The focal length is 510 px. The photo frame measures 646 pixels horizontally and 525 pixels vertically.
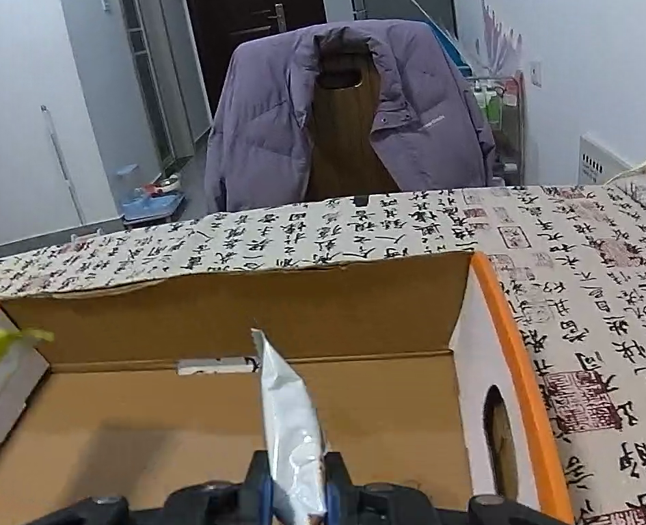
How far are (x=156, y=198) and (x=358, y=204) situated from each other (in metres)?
2.477

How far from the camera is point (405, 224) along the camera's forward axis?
48.7cm

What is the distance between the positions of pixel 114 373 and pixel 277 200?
2.604ft

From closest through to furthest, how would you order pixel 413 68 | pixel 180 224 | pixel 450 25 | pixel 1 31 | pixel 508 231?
1. pixel 508 231
2. pixel 180 224
3. pixel 413 68
4. pixel 1 31
5. pixel 450 25

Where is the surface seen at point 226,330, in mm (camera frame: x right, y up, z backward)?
(-59, -41, -309)

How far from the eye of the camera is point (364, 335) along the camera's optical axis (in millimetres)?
301

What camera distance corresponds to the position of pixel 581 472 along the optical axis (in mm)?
211

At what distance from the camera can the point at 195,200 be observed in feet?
9.767

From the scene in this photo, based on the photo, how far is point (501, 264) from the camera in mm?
396

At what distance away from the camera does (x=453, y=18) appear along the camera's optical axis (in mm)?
2618

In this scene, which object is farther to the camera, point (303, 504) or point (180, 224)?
point (180, 224)

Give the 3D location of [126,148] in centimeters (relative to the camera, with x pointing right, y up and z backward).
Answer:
(-117.6, 72.4, -289.2)

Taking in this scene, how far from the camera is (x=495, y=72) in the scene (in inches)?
80.08

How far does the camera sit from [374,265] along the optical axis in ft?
0.912

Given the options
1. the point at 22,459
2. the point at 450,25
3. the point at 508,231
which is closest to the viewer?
the point at 22,459

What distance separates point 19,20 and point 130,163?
1150 mm

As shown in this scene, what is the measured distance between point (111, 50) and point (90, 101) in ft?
1.704

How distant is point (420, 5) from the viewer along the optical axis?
2599 millimetres

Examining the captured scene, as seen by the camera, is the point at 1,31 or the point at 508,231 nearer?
the point at 508,231

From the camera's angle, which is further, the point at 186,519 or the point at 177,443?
the point at 177,443

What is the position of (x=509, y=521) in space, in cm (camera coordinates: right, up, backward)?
(3.2, -4.3, -7.4)

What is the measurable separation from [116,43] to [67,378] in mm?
3111
